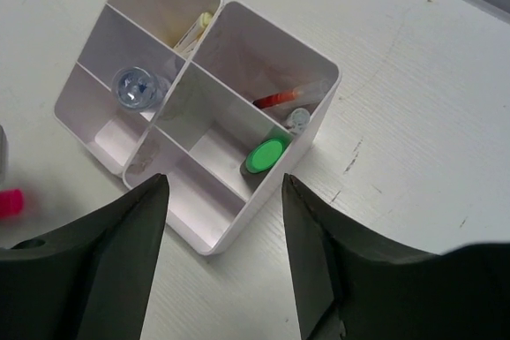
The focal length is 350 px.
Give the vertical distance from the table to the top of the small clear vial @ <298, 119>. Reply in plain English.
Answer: The top of the small clear vial @ <298, 119> is 13.6 cm above the table.
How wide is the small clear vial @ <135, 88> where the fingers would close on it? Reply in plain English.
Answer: From the image, the width of the small clear vial @ <135, 88> is estimated at 3.4 cm.
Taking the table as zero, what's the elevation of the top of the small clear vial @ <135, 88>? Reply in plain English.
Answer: The top of the small clear vial @ <135, 88> is 12.6 cm above the table.
